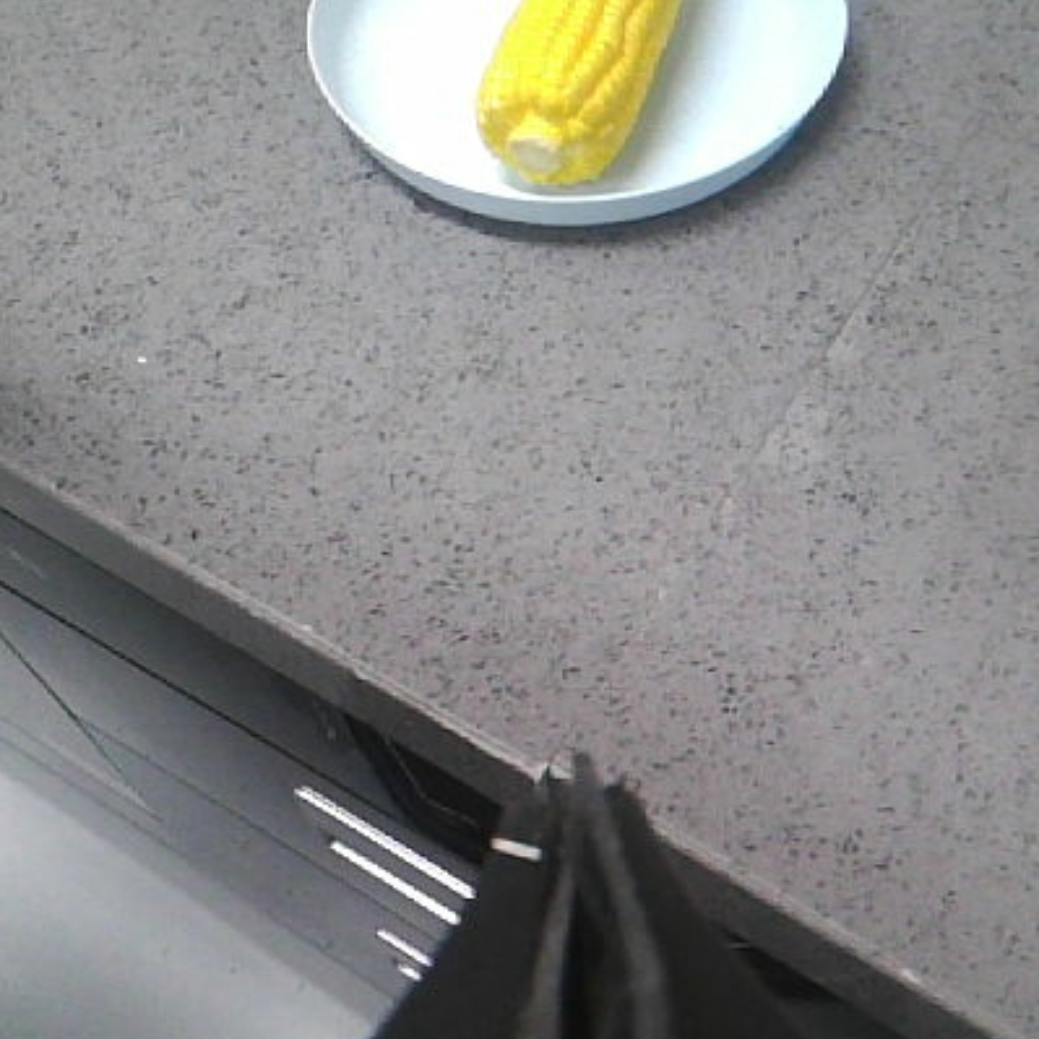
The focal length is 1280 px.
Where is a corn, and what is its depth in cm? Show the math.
Location: (571, 71)
Endpoints: (509, 26), (652, 83)
Span in the image = sqrt((652 - 509)^2 + (83 - 26)^2) = 154 px
Real span: about 4.8 cm
Distance = focal length * real span / span in the image = 1280 * 4.8 / 154 = 39.9 cm
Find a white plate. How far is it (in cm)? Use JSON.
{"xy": [402, 24], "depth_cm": 46.5}
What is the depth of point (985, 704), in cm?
32.4
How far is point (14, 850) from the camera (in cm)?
121.2
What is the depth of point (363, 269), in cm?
41.0
